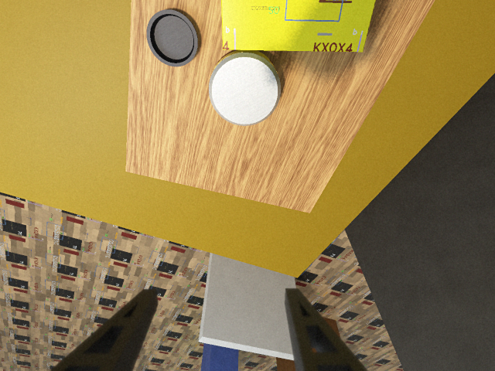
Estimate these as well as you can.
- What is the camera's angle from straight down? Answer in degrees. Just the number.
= 36
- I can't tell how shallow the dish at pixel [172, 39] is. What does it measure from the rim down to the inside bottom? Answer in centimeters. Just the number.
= 1
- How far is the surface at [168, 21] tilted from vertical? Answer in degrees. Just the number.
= 89
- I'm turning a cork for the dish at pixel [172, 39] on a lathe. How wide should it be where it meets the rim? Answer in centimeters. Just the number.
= 5
